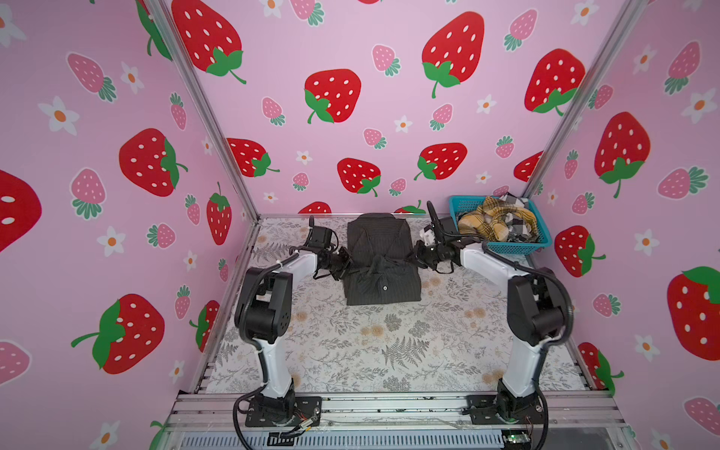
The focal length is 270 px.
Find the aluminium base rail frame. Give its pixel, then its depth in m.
(194, 420), 0.739 m
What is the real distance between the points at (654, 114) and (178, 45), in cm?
127.7
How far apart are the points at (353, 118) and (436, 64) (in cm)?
30.1
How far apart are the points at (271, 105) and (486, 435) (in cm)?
116.2
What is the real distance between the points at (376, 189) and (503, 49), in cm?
61.8
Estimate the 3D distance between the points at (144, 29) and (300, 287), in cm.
82.1
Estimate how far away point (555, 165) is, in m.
1.011
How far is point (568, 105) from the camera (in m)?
0.896
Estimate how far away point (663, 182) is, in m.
0.633
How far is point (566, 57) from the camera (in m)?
0.805
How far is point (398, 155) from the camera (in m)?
1.054
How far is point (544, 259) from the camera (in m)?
1.094
